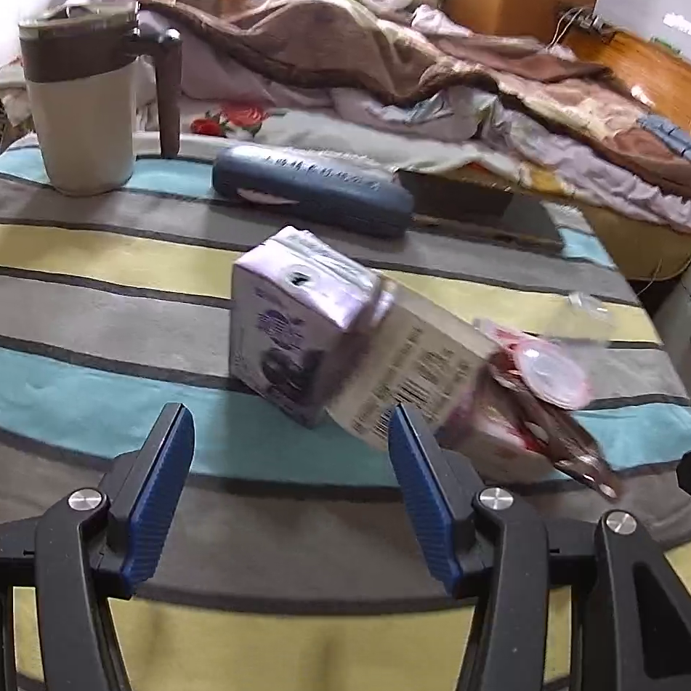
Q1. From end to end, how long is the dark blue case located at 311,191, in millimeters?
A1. roughly 147 mm

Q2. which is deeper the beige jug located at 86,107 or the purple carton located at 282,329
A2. the beige jug

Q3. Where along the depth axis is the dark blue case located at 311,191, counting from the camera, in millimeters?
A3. roughly 302 mm

